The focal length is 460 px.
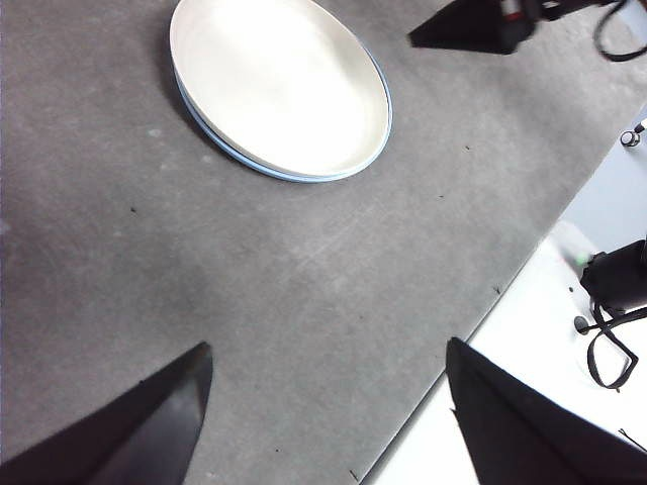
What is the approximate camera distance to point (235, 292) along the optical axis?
342mm

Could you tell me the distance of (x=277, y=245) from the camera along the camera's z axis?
37.1 cm

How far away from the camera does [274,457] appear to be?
31.2 cm

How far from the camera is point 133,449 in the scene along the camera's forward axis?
0.272 ft

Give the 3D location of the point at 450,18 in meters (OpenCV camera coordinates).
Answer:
(0.082, -0.156, 0.320)

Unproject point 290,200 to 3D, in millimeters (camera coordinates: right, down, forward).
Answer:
(-35, -36, 391)

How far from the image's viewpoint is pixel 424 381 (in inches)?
14.88

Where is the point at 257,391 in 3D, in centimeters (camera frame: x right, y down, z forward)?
(-5.2, 10.4, 32.2)

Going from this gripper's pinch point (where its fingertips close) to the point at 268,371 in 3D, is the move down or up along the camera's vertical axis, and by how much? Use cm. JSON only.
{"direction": "down", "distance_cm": 6.3}

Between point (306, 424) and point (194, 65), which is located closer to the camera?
point (306, 424)

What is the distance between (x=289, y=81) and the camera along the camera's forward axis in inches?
17.15

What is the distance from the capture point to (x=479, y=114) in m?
0.534

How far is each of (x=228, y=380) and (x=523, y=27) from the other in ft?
1.007

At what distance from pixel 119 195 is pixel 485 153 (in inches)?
14.88

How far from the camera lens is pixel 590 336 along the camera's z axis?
0.470m

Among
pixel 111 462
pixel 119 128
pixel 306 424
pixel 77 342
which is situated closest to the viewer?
pixel 111 462

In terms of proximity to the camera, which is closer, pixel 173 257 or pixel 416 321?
pixel 173 257

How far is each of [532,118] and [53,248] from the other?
53.2 cm

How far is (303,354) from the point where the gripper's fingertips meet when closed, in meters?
0.230

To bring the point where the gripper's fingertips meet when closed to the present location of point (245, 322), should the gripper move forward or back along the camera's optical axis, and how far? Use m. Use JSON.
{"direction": "forward", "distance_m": 0.213}

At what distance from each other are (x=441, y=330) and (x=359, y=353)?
3.32 inches

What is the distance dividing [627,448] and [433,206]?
1.285 feet

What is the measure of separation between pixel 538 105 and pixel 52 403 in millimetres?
597

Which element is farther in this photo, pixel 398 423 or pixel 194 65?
pixel 194 65

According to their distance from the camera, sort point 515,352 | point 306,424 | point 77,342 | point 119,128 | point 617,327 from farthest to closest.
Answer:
point 617,327 → point 515,352 → point 119,128 → point 306,424 → point 77,342

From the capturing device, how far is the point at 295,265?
1.215 feet

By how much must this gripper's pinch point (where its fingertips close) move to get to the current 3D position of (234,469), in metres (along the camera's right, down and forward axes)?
(-0.064, 0.117, 0.176)
